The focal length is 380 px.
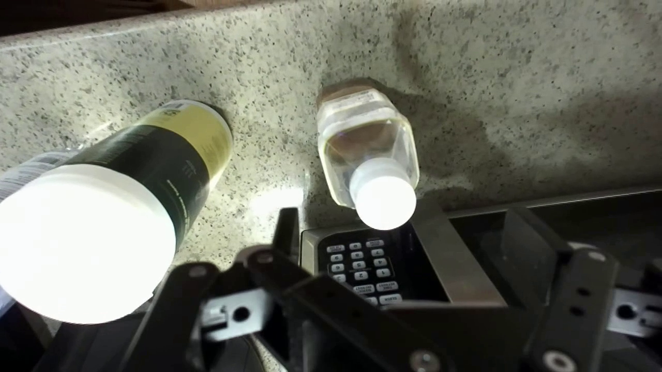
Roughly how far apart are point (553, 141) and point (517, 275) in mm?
192

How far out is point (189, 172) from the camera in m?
0.261

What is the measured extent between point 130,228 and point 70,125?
24.6 cm

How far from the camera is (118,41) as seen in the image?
0.347m

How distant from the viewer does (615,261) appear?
116 mm

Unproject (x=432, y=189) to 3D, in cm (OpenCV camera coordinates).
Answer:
(11.3, 0.3, 43.1)

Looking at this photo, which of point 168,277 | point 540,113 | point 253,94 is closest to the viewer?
point 168,277

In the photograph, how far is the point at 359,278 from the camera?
318 millimetres

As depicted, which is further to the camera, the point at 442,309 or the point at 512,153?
the point at 512,153

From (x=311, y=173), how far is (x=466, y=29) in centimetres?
20.9

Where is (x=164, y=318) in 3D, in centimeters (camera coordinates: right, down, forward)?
(-4.0, 3.1, 8.9)

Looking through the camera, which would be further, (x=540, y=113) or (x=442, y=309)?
(x=540, y=113)

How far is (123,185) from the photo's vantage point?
200 millimetres

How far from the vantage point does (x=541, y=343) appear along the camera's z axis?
0.073 m

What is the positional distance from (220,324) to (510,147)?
1.271 ft

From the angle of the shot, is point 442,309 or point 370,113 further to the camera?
point 370,113

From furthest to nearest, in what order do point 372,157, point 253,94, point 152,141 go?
point 253,94
point 152,141
point 372,157

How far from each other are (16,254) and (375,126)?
200 millimetres

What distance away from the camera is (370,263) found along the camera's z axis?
0.336m

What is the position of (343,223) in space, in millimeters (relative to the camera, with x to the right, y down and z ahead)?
(11, 42, 430)

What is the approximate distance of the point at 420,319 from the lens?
0.092m

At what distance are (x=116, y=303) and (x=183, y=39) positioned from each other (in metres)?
0.246

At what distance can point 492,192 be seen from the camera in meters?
0.438
